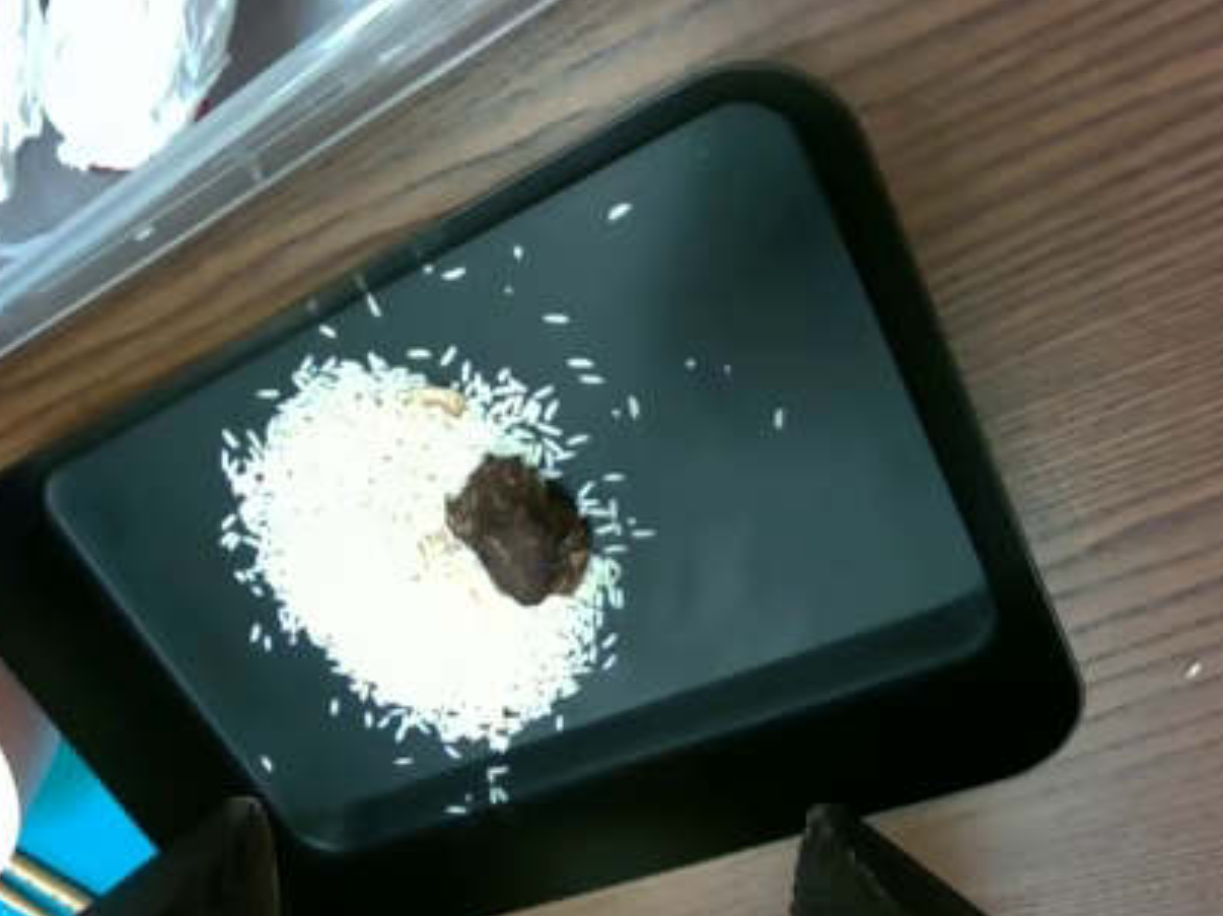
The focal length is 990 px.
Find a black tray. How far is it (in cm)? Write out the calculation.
Position in the image: (847, 667)
Edges: (72, 739), (956, 386)
Size in the image = sqrt((956 - 72)**2 + (739 - 386)**2) = 952 px
Real size ~ 27.4 cm
Depth = focal length * real size / size in the image = 990 * 27.4 / 952 = 28.5 cm
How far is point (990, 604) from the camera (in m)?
0.271
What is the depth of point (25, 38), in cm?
23.5
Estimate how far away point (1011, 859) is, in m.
0.309
